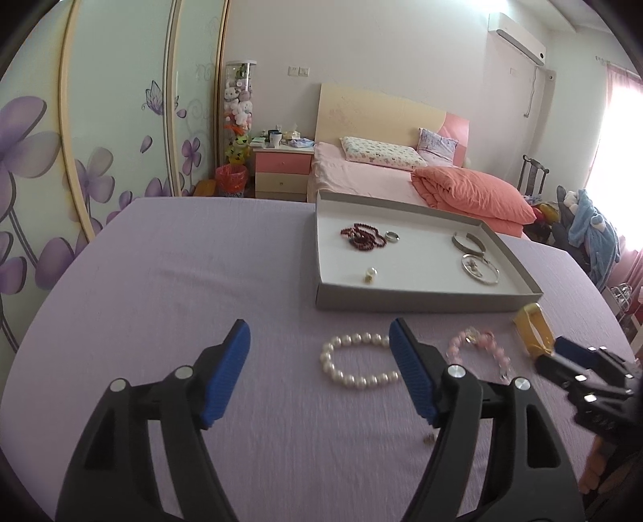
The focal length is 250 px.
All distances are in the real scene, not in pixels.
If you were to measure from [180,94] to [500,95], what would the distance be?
9.603 feet

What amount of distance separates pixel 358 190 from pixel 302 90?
47.62 inches

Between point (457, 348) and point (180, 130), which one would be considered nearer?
point (457, 348)

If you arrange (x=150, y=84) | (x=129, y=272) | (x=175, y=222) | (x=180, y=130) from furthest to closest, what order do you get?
1. (x=180, y=130)
2. (x=150, y=84)
3. (x=175, y=222)
4. (x=129, y=272)

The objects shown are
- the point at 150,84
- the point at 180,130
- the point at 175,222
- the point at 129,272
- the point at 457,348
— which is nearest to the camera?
the point at 457,348

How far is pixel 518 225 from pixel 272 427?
159.5 centimetres

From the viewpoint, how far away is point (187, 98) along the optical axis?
1.170 m

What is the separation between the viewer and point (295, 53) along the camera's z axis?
1489mm

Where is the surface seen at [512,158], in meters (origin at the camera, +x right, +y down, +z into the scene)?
(2.291, -1.235, 2.085)

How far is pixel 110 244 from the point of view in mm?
263

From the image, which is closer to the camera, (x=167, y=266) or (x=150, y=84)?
(x=167, y=266)

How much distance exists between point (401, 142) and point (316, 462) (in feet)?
7.612

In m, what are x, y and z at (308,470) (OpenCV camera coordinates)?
(-0.008, 0.138, 0.120)

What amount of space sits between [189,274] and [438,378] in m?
0.257

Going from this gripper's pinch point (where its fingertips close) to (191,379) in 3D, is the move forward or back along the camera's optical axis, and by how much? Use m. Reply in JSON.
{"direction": "back", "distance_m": 0.063}

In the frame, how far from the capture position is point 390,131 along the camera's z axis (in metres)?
1.898

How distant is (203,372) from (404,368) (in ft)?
0.258

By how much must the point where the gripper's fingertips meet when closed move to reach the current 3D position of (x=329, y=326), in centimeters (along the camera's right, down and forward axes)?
(0.8, 2.4, 9.0)

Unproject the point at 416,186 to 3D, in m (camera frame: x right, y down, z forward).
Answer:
(0.611, -0.480, 1.439)

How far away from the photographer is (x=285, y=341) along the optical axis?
0.202 metres

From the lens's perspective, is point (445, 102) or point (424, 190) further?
point (445, 102)

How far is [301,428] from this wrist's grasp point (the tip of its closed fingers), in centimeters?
8.4

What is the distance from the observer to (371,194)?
4.125ft

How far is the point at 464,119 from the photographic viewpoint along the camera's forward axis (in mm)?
1815

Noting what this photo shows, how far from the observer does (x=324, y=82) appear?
167.4 centimetres

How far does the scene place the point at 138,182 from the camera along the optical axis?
932 mm

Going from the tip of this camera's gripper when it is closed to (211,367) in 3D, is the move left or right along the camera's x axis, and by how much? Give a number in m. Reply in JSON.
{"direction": "left", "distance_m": 0.039}
